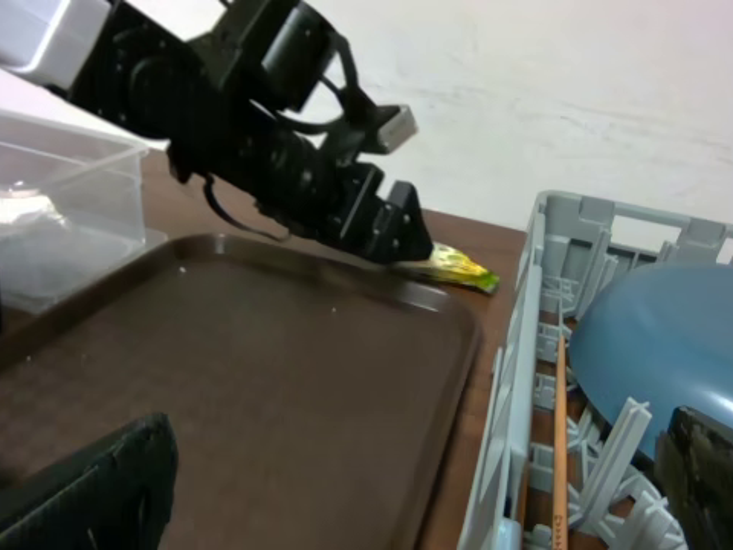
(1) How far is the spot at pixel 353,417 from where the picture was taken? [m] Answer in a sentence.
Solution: Looking through the camera, the spot at pixel 353,417 is about 0.325 m away.
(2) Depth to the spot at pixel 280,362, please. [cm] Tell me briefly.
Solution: The spot at pixel 280,362 sits 36.7 cm from the camera.
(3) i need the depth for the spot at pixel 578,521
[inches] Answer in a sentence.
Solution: From where the picture was taken, the spot at pixel 578,521 is about 9.9 in away.
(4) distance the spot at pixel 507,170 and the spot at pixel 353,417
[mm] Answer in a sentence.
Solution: The distance separating the spot at pixel 507,170 and the spot at pixel 353,417 is roughly 379 mm.
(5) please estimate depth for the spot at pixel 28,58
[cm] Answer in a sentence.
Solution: In camera coordinates, the spot at pixel 28,58 has a depth of 23.6 cm.
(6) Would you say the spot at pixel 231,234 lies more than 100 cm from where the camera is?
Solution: no
